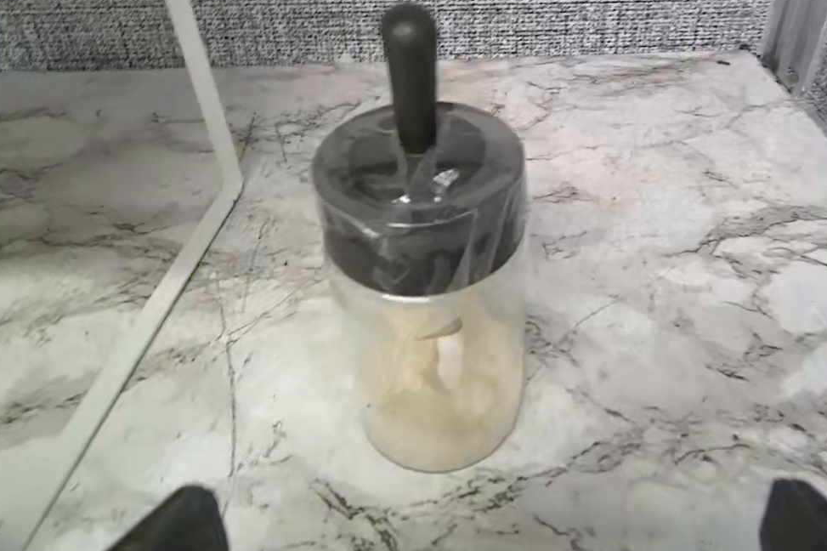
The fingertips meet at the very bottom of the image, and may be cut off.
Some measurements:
Where does the dark lid located at (x=419, y=230) sit, left or right, with respect to the gripper? Use a full sentence.
Relative to my fingers, the dark lid located at (x=419, y=230) is on my left.
How far in the gripper's pointing direction does the dark lid located at (x=419, y=230) lie beyond the fingertips? Report lengths in cm. Use a full sentence.
Along the tool axis, the dark lid located at (x=419, y=230) sits beyond the tool tip by 6.4 cm.
For the tool to point directly at the dark lid located at (x=419, y=230), does it move up or down in the camera picture? Use a full sentence.
Seen from the hand camera, aiming at the dark lid located at (x=419, y=230) calls for a shift up.
